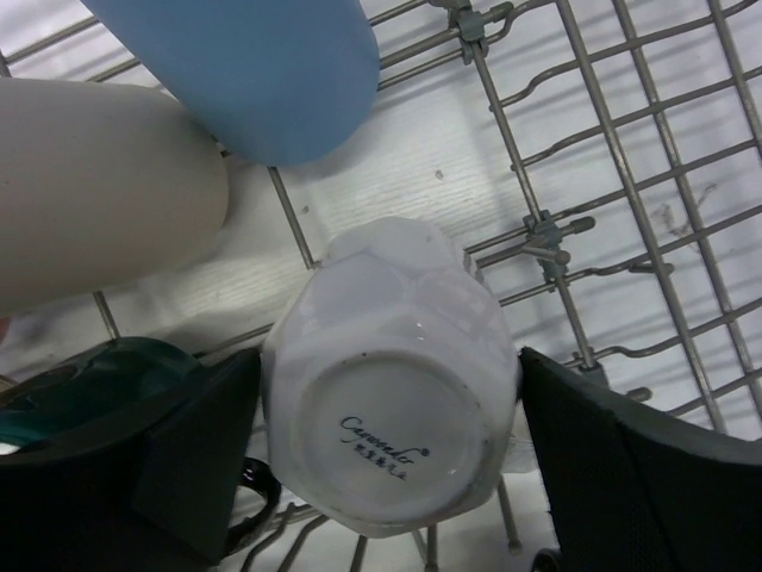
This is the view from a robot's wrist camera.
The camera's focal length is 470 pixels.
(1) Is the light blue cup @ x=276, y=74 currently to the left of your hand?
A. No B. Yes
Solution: B
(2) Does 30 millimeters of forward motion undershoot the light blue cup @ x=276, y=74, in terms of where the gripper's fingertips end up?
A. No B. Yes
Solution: B
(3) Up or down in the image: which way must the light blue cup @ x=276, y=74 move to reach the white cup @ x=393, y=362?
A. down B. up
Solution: A
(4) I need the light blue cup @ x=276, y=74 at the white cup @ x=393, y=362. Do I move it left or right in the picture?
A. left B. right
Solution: B
